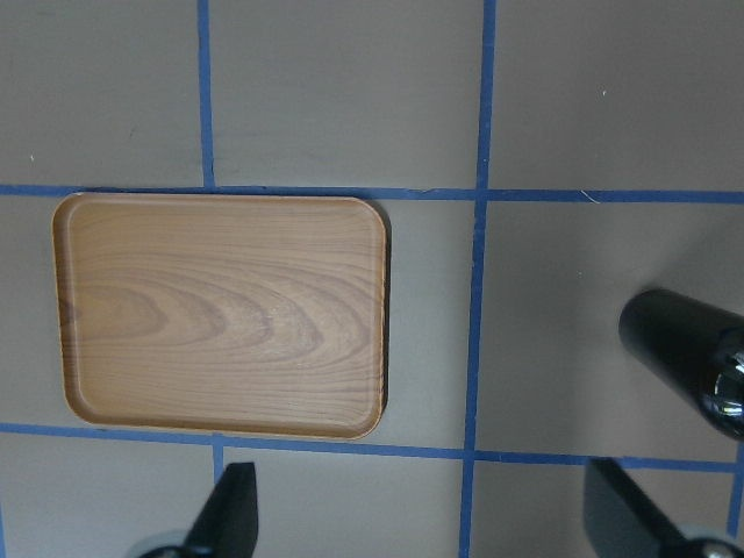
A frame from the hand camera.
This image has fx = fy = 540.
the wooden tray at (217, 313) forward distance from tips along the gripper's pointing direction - 13.4 inches.
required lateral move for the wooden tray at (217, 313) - Left.
